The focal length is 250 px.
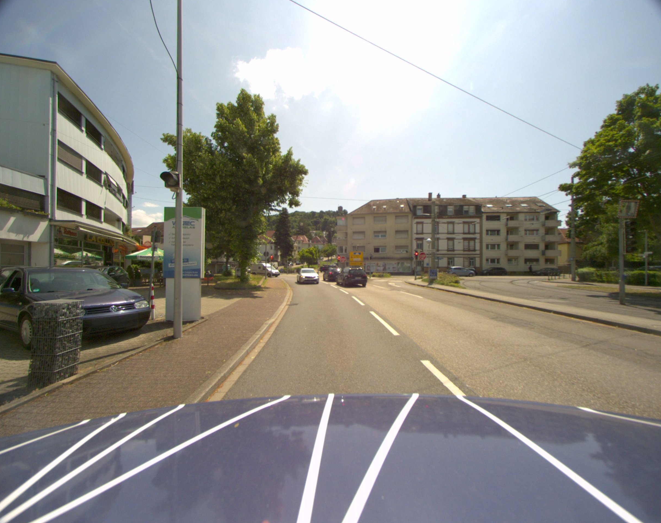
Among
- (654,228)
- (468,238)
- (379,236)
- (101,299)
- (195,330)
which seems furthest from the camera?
(379,236)

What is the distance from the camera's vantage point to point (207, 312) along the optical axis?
8.97m

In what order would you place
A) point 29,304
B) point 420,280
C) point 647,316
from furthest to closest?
point 420,280, point 647,316, point 29,304

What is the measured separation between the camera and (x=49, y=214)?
13.2 meters

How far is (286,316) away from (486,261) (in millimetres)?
50190

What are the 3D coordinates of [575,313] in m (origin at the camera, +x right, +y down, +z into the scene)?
(8.22, 1.73, 8.27)

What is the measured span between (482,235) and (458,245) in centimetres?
489

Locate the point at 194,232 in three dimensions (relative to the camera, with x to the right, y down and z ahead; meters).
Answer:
(-3.56, -0.75, 6.60)

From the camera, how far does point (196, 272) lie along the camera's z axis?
653cm

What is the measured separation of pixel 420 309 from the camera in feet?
30.4

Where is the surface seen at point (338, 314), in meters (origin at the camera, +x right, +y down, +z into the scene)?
(0.28, 1.87, 8.81)

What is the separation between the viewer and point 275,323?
7.48m

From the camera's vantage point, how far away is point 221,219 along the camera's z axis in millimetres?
15427

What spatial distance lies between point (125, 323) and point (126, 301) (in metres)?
0.66

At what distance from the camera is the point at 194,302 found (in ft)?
21.6

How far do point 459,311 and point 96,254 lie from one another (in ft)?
76.1

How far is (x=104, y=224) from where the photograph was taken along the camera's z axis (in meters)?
18.5

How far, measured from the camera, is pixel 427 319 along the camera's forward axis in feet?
24.6

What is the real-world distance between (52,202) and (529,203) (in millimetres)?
65865

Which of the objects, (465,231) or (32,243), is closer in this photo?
(32,243)

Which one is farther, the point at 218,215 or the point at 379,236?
the point at 379,236

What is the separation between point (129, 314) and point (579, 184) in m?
23.8

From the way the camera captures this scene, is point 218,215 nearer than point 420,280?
Yes
